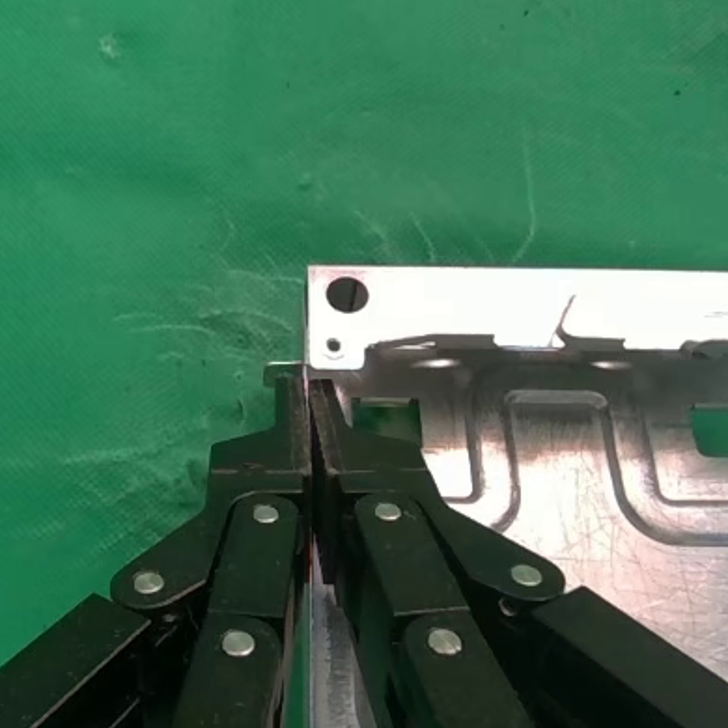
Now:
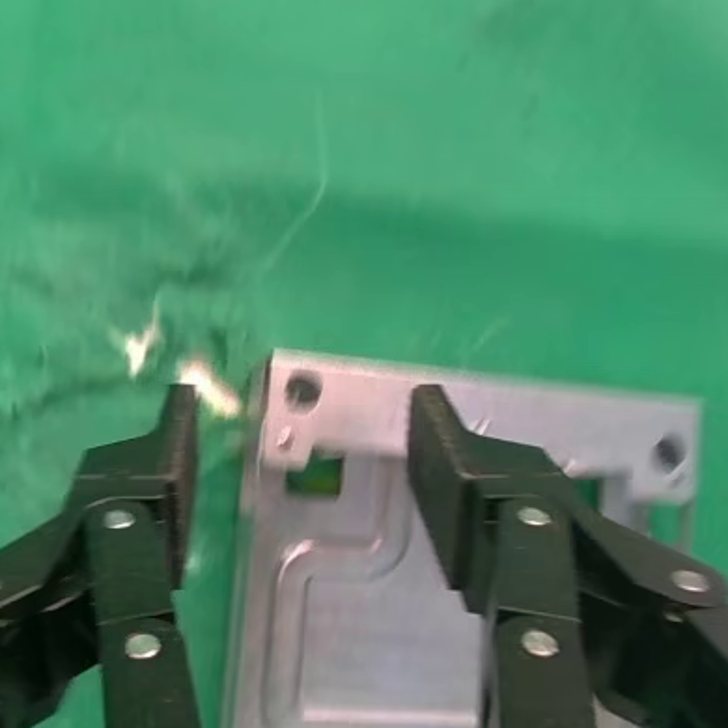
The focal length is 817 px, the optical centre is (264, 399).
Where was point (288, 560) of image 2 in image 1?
hidden
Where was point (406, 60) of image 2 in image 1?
[620, 92]
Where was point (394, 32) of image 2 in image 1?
[608, 61]
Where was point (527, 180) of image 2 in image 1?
out of view
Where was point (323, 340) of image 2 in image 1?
hidden
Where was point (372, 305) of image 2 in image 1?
hidden
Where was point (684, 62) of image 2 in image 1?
out of view
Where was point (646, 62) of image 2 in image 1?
out of view
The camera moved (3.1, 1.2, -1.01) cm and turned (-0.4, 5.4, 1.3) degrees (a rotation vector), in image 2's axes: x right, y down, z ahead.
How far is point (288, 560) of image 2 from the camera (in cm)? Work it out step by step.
Match in image 1: hidden, so can't triangulate
Depth by eye ≈ 20.8 cm
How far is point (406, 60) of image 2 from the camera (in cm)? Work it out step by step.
Match in image 1: (620, 92)
Lens distortion: small
Corrected for the turn = (620, 92) rotated by (0.4, -5.4, -1.3) degrees = (526, 89)
Shift in x = 526 − 406 = 120 px
Pixels from centre = 526 − 264 = 262 px
Depth = (focal length × move right − pixels from centre × move ahead) / shift = (817 × 3.1 − 262 × (-1.01)) / 120 = (2532.7 − (-264.62)) / 120 = 2797.32 / 120 = 23.3 cm
